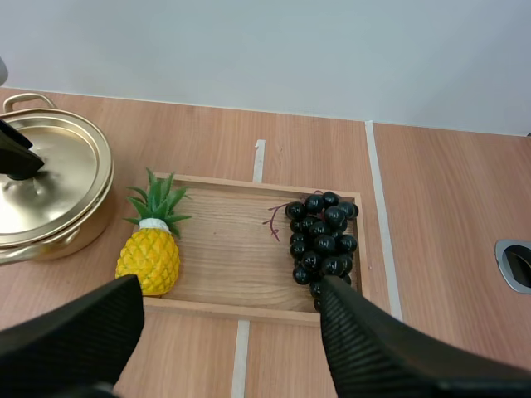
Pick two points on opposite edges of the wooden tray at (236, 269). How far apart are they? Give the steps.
Real size: about 15.9 cm
Opposite edges: (231, 317), (244, 182)
Size in pixels = sqrt((244 - 231)^2 + (317 - 182)^2) = 136 px
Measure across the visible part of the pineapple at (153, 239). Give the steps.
Real size: about 11.7 cm
Opposite edges: (145, 294), (162, 180)
Size in pixels = sqrt((162 - 145)^2 + (294 - 180)^2) = 115 px
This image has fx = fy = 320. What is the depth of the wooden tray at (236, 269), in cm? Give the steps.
Distance from the camera = focal length * real size / size in pixels = 320 * 15.9 / 136 = 37.4 cm
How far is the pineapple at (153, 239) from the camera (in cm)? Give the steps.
Distance from the camera = focal length * real size / size in pixels = 320 * 11.7 / 115 = 32.6 cm
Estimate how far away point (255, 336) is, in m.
0.331
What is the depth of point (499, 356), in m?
0.336
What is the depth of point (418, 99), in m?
0.460
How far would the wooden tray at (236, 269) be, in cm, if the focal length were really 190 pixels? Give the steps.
Distance from the camera = focal length * real size / size in pixels = 190 * 15.9 / 136 = 22.2 cm
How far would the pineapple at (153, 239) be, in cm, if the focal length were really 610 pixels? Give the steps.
Distance from the camera = focal length * real size / size in pixels = 610 * 11.7 / 115 = 62.1 cm
